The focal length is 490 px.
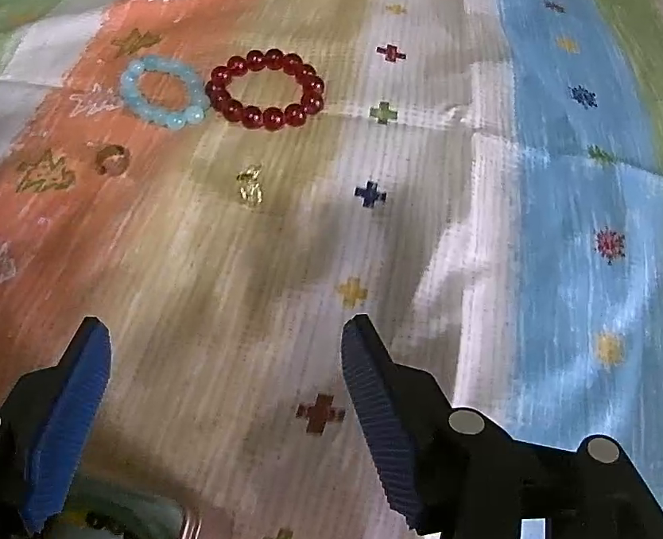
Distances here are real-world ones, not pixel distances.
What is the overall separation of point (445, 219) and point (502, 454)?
0.177m

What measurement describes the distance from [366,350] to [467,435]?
3.4 cm

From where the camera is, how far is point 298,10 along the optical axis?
0.328 metres

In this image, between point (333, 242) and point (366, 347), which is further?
point (333, 242)

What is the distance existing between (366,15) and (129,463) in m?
0.322

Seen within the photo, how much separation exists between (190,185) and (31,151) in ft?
0.377

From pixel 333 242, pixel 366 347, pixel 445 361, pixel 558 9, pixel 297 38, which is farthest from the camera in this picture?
pixel 558 9

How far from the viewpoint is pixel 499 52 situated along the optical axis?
0.303 meters

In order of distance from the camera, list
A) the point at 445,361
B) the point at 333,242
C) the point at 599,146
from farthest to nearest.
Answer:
the point at 599,146 > the point at 333,242 > the point at 445,361

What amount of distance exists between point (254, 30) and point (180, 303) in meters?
0.210

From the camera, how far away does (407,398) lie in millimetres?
93

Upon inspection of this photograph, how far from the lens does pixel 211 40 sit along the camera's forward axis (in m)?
0.311

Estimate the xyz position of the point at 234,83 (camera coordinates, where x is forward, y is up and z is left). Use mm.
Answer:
(289, 118, 59)

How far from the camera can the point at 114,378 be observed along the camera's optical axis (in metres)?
0.197

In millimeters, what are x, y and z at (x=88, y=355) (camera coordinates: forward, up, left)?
(97, -20, 52)

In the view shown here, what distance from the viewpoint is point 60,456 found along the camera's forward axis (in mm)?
76

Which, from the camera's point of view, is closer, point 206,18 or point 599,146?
point 599,146

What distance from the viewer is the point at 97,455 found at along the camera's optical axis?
0.181 metres

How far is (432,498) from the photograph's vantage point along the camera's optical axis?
7.4cm

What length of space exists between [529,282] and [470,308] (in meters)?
0.037

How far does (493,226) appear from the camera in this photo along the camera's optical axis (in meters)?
0.243

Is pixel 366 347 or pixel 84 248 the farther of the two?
pixel 84 248

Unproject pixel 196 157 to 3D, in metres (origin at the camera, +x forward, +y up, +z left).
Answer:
(0.260, 0.062, 0.074)
